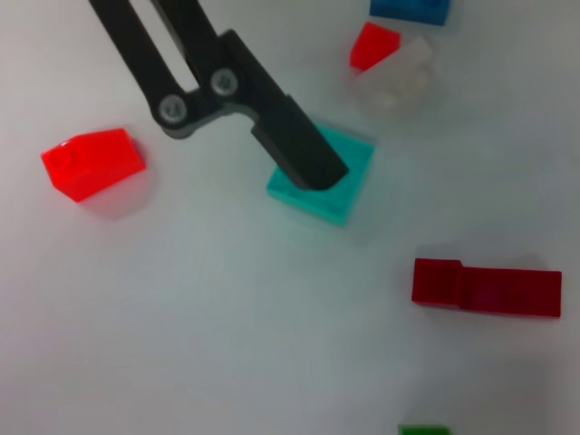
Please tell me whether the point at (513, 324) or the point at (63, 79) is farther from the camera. The point at (63, 79)
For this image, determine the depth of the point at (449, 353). 195 millimeters
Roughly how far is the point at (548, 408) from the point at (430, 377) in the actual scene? 40 millimeters
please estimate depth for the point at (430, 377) 193 millimeters
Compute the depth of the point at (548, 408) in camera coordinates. 187 millimeters
